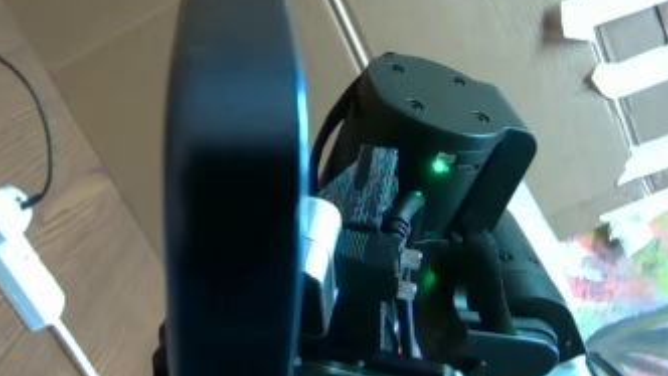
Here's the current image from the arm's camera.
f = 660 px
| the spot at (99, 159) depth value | 0.997 metres. |
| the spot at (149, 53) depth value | 0.954 metres. |
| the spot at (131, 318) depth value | 0.868 metres. |
